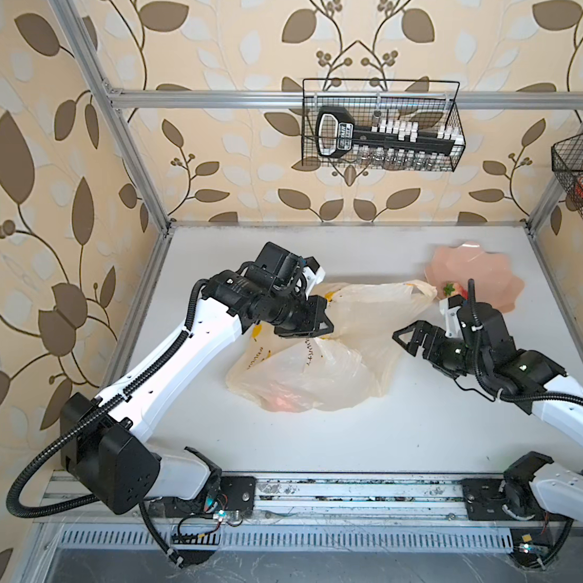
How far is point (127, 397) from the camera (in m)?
0.425
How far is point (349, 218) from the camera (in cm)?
125.0
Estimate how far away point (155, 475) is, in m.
0.464
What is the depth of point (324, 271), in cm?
73.5
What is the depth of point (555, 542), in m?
0.709
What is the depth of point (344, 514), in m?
0.748
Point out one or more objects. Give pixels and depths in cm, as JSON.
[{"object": "black white tool set", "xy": [370, 142], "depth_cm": 85.4}]
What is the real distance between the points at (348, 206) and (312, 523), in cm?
82.8
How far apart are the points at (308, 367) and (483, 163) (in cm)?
75.6
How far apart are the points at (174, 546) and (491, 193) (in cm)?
116.3
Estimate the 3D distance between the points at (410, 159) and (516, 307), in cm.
45.3
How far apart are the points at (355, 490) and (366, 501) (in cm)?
3.3
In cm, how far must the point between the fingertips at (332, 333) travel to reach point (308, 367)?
8.1
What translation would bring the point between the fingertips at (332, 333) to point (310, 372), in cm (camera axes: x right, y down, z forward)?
-4.3, 7.6, 0.5
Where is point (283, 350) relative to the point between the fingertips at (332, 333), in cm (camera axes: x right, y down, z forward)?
-9.8, 4.0, 2.8
